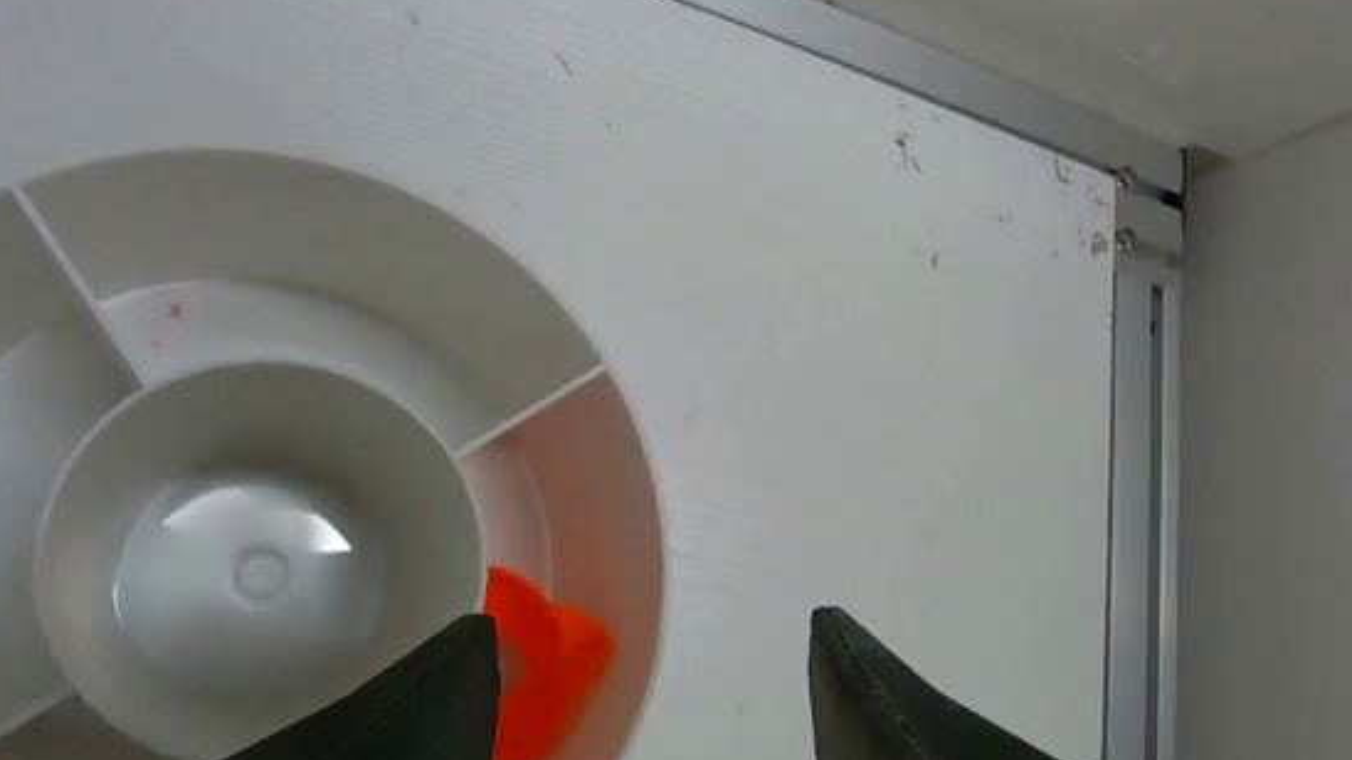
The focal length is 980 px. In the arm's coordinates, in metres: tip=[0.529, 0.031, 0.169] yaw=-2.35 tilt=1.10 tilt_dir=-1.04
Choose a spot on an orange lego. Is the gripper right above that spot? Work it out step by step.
Orange lego: at (541, 647)
Where the gripper would land: (531, 642)
Offset right in the picture ~ 0.002 m
Offset up in the picture ~ -0.001 m
Picture right, in the arm's axes = (cos(yaw), sin(yaw)) = (cos(-2.35), sin(-2.35)) = (-0.703, -0.711)
Picture up, in the arm's axes = (-sin(yaw), cos(yaw)) = (0.711, -0.703)
Move = offset right * picture right + offset up * picture up = 0.002 * (-0.703, -0.711) + (-0.001) * (0.711, -0.703) = (-0.002, -0.001) m
Goal = tip + move = (0.529, 0.031) + (-0.002, -0.001) = (0.527, 0.030) m
Length of the move = sqrt((-0.002)**2 + (-0.001)**2) = 0.002 m
Lined up (within 0.02 m)? 0.002 < 0.02, so yes
